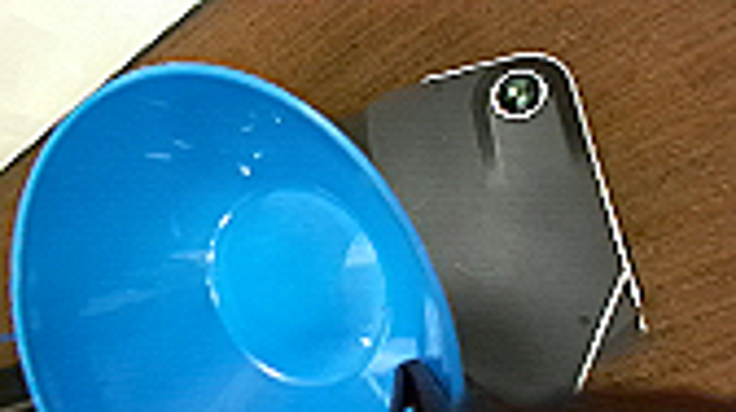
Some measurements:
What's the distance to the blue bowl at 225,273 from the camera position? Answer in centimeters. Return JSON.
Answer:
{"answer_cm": 19.3}
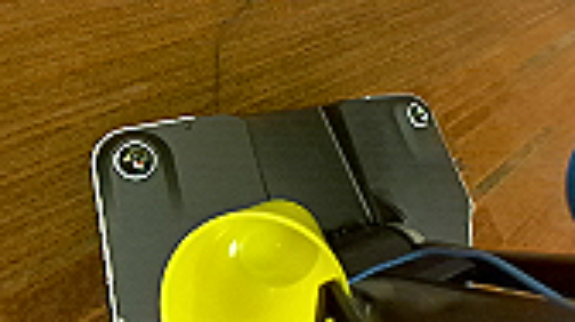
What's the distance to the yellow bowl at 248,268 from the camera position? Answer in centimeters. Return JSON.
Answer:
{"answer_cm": 18.0}
